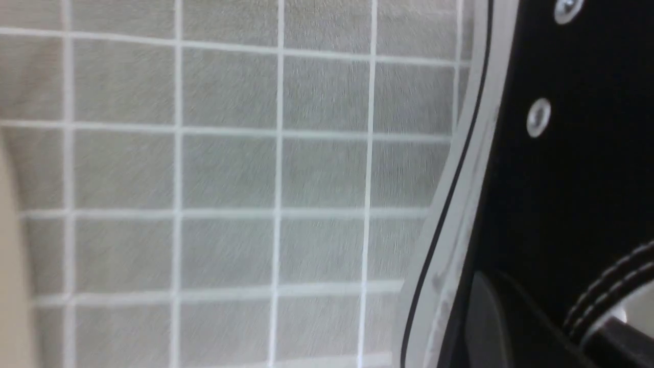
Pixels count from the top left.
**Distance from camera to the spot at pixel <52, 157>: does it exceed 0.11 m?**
yes

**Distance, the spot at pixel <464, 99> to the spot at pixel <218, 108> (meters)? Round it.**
0.13 m

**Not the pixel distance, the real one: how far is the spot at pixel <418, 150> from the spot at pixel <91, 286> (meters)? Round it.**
0.17 m

